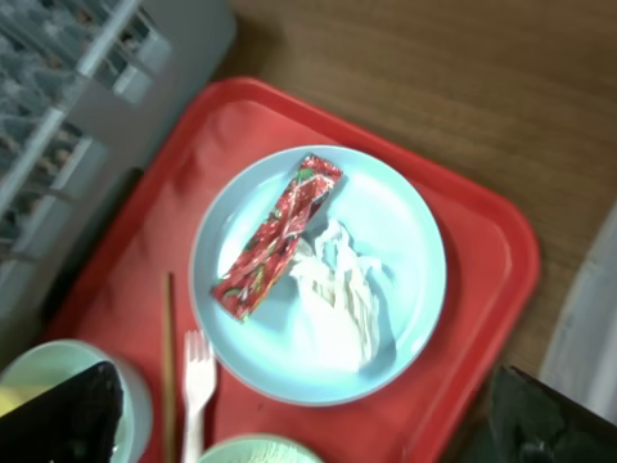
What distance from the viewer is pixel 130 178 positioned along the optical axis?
1.134 ft

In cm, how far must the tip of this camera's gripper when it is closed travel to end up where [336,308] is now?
20.5

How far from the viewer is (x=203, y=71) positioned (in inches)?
14.20

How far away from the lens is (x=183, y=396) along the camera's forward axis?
0.314 meters

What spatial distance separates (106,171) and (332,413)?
0.249 metres

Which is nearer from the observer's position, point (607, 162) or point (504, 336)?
point (504, 336)

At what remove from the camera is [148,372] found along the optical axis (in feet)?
1.065

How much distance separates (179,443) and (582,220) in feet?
1.087

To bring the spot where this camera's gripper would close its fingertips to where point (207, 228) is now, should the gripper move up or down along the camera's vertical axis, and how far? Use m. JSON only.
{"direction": "up", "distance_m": 0.037}

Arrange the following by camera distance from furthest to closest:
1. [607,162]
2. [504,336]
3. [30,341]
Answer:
[30,341], [607,162], [504,336]

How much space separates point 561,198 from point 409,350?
0.503ft

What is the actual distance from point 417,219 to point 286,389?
149mm

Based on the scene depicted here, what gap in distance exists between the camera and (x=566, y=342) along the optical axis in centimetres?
27.2

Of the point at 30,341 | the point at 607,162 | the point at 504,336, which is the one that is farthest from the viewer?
the point at 30,341

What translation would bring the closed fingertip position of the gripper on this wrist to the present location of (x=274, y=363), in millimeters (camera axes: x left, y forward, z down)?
(23, 205, 60)

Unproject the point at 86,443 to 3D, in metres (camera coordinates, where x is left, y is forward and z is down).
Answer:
(0.044, 0.081, 0.042)

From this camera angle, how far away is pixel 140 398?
303mm

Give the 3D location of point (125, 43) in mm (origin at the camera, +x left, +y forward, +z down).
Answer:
(129, 290, -132)

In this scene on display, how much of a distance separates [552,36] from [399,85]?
121mm

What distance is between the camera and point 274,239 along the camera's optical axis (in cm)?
30.8

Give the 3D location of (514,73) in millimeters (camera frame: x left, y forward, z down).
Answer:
(-160, 322, -122)

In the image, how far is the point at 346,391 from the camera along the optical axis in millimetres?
277

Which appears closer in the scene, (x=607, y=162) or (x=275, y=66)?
(x=607, y=162)

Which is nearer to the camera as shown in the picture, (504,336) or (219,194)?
(504,336)

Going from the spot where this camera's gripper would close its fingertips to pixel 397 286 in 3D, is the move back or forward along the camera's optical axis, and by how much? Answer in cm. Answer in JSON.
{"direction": "forward", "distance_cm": 20.1}

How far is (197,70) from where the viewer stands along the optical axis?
1.161 feet

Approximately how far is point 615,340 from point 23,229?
360mm
